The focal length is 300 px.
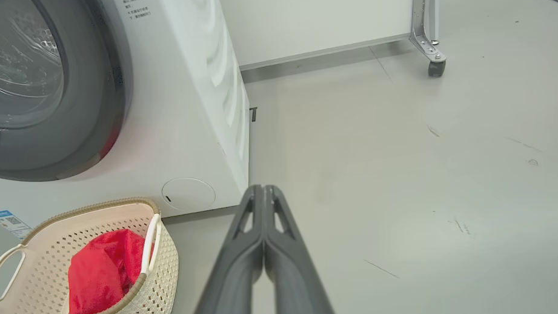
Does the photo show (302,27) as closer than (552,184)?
No

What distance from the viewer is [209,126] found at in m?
0.47

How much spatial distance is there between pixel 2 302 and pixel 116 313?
0.742 ft

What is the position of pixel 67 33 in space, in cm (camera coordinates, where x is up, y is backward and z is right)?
(15.3, -34.3, -26.0)

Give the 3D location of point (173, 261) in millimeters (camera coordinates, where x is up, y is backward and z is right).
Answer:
(-184, -503, -185)

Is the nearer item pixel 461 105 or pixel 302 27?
pixel 461 105

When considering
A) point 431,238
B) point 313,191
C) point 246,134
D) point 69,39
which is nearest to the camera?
point 69,39

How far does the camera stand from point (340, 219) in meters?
0.58

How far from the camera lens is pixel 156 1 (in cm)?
34.9

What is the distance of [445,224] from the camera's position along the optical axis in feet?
1.76

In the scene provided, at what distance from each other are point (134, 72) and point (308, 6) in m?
0.66

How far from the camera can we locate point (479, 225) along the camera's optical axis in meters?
0.53

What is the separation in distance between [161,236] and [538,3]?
1.47 meters

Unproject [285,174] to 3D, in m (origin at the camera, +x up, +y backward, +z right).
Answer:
(-0.043, -0.697, 0.012)

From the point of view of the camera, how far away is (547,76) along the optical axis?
31.53 inches

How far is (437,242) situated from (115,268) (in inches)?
20.64

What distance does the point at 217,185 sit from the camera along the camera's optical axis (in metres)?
0.56

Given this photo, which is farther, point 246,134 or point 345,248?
point 246,134

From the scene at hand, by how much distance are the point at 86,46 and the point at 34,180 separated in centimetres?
29.2

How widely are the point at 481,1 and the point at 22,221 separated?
167.5 centimetres

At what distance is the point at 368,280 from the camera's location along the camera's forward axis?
18.98 inches

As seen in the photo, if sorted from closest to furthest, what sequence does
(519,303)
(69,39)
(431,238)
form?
1. (69,39)
2. (519,303)
3. (431,238)

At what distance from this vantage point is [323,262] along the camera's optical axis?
1.696 ft
